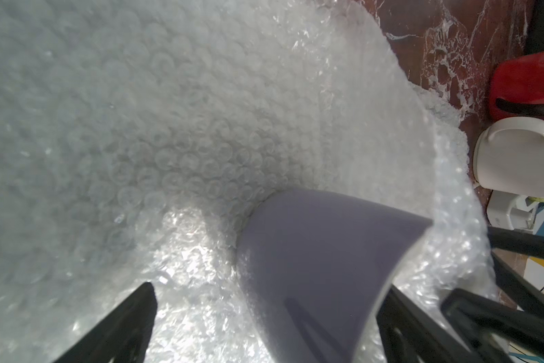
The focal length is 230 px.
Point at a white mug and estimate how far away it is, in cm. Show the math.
Location: (530, 154)
Edge pixels: (525, 194), (534, 118)
Size in the image = √((534 − 525)² + (194 − 118)²) = 77 px
True size ≈ 8.9 cm
Depth = focal length × true size ÷ size in the image = 230 × 8.9 ÷ 77 = 26.6 cm
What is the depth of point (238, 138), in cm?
12.5
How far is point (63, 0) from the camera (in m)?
0.08
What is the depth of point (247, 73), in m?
0.12
